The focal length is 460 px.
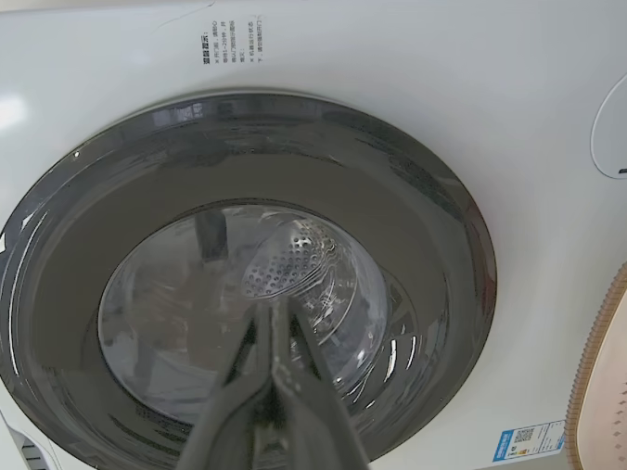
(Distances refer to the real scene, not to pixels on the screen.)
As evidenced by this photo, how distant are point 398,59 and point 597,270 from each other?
0.310 m

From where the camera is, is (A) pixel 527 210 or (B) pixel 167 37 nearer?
(B) pixel 167 37

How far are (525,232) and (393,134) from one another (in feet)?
0.616

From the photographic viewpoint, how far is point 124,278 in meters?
0.382

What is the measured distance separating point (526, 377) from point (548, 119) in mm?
314

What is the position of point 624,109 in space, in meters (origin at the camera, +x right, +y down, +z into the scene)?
(0.256, -0.103, 0.393)

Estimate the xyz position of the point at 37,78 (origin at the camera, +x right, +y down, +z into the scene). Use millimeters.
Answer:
(-201, -114, 308)

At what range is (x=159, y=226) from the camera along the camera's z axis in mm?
350

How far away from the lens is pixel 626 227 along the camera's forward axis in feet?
1.500

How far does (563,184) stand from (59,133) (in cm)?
42.5

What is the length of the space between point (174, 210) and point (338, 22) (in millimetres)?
184

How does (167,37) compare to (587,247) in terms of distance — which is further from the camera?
(587,247)

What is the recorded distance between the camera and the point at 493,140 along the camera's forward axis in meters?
0.385

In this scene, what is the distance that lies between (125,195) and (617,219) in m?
0.444

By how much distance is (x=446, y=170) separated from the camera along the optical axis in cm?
35.5

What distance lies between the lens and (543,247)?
450mm

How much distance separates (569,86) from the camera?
0.376 metres

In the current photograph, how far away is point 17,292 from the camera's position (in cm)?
34.4

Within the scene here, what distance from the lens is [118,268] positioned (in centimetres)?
36.8

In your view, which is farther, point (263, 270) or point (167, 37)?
point (263, 270)

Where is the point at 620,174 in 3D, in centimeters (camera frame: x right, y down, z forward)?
(27.3, -5.3, 42.5)
